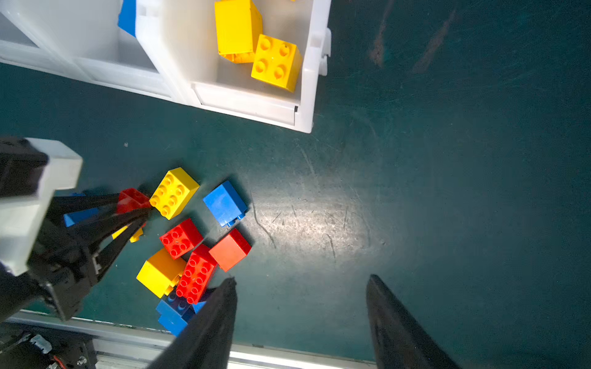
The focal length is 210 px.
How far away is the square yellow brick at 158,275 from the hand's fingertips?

approximately 229 millimetres

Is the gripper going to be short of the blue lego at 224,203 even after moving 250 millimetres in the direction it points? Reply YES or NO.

NO

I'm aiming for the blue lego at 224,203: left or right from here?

left

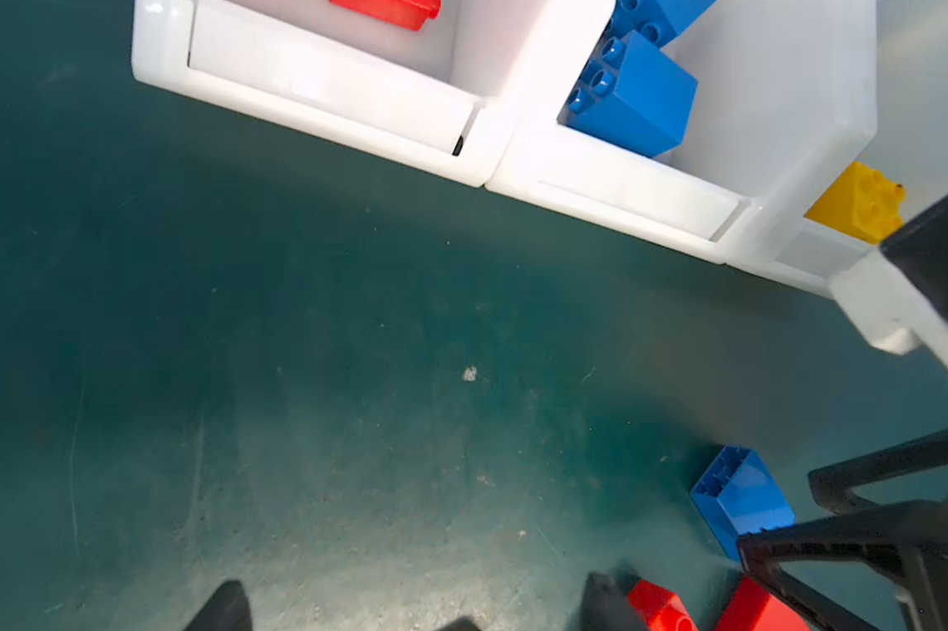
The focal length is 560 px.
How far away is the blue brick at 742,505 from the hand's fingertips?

approximately 208 millimetres

